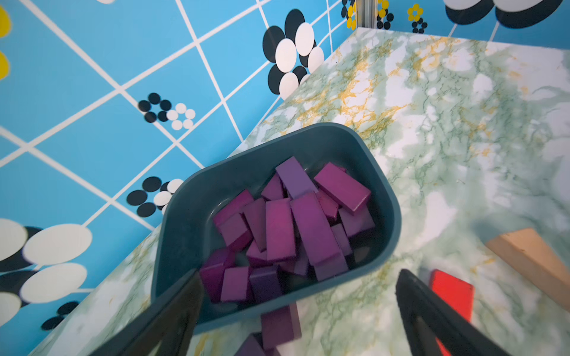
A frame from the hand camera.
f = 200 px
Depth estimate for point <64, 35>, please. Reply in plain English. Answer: Looking through the camera, point <64, 35> is about 7.4 in away.
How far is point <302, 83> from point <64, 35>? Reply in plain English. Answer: The estimated distance from point <64, 35> to point <302, 83> is 13.1 in.
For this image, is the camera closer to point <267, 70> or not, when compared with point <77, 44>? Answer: No
